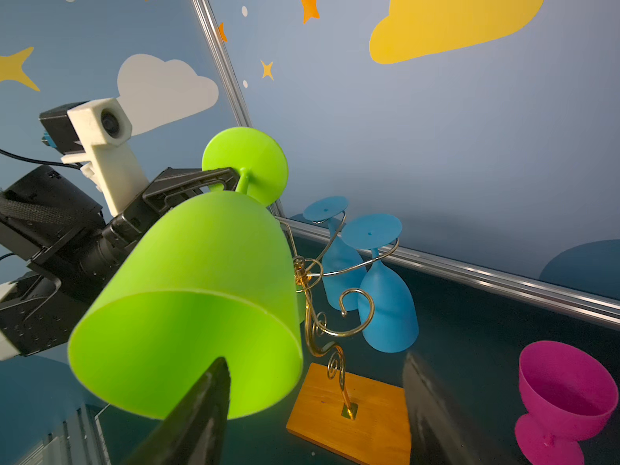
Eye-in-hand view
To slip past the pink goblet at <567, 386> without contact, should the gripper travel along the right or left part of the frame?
Left.

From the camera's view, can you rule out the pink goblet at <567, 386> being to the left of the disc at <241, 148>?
Yes.

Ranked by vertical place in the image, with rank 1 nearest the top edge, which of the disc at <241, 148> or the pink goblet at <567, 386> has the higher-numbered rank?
The pink goblet.

